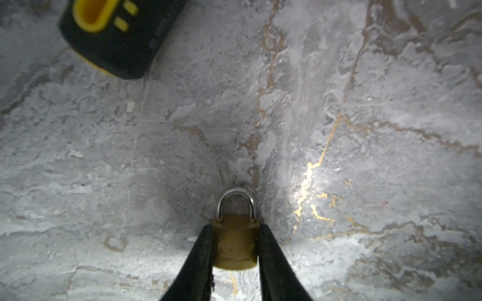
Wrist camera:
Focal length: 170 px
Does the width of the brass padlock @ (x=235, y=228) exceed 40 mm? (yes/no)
No.

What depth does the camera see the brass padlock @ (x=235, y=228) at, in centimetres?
8.6 cm.

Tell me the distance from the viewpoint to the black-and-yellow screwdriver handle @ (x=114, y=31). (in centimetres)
5.3 cm.

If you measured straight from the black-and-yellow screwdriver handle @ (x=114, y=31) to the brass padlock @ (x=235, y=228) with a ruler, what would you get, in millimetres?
89 mm.

